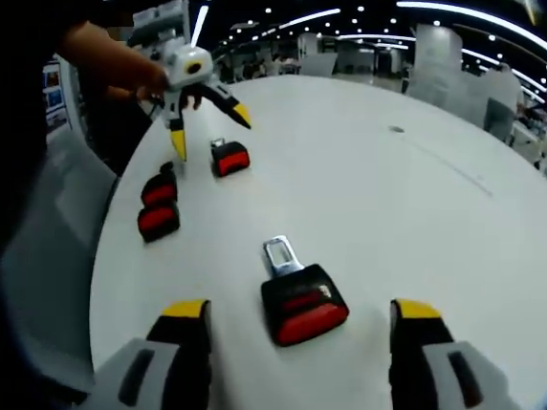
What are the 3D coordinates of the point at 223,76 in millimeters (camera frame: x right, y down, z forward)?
(-1434, -3464, 4581)

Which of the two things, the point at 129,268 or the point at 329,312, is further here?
the point at 129,268

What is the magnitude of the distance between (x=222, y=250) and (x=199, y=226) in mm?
49

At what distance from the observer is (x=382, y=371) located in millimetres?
83

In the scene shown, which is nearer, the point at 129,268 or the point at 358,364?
the point at 358,364

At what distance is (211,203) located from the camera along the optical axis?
240 millimetres

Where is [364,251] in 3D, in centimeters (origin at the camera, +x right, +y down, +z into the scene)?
(7.9, 4.0, 16.0)

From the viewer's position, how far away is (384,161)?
271 mm

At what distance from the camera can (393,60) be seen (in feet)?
11.615

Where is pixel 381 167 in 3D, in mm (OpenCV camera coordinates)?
(152, -55, 256)

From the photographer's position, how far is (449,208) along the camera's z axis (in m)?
0.179

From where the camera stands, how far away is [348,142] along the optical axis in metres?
0.325

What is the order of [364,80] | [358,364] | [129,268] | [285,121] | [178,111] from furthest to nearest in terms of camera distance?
1. [364,80]
2. [285,121]
3. [178,111]
4. [129,268]
5. [358,364]

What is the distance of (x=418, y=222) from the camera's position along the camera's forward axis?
17.4cm

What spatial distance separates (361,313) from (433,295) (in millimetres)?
67

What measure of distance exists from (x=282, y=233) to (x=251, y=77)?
5587mm

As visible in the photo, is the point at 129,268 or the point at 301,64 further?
the point at 301,64

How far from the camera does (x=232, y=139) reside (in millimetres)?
395

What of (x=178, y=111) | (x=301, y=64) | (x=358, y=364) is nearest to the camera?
(x=358, y=364)

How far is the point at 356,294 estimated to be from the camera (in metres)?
0.132

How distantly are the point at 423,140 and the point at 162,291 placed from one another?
1.667 ft

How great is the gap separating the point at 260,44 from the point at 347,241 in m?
6.134

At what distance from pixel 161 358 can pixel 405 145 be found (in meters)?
0.422
